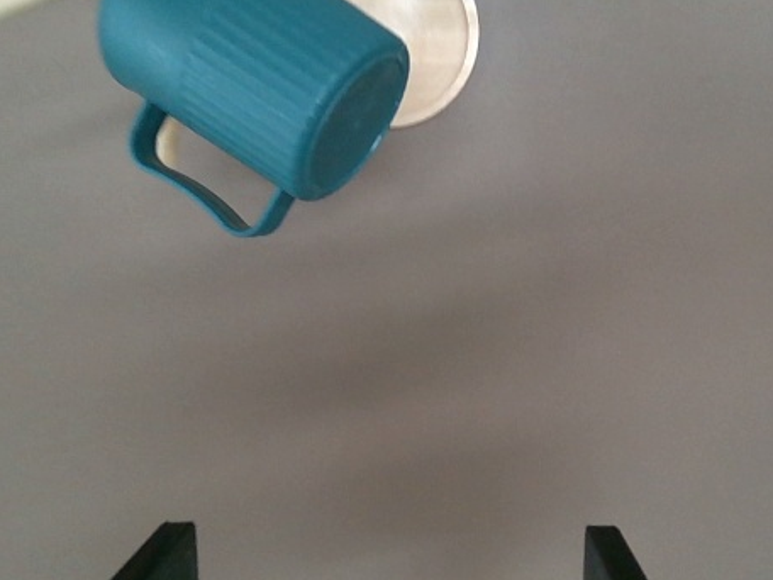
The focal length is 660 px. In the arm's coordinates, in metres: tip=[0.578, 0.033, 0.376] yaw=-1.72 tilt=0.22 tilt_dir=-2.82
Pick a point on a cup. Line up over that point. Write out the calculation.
Cup: at (253, 78)
Spot straight below the gripper: (374, 236)
Offset right in the image: about -0.041 m
Offset up in the image: about 0.113 m
Image right, in the arm's axes = (cos(yaw), sin(yaw)) = (cos(-1.72), sin(-1.72)) = (-0.149, -0.989)
Image up, in the arm's axes = (-sin(yaw), cos(yaw)) = (0.989, -0.149)
Move = offset right * image right + offset up * image up = -0.041 * (-0.149, -0.989) + 0.113 * (0.989, -0.149) = (0.118, 0.024) m
Target = tip + move = (0.578, 0.033) + (0.118, 0.024) = (0.696, 0.057) m
Length of the move = sqrt(0.118^2 + 0.024^2) = 0.120 m
Lined up before the move (within 0.02 m)? 0.120 >= 0.02, so no
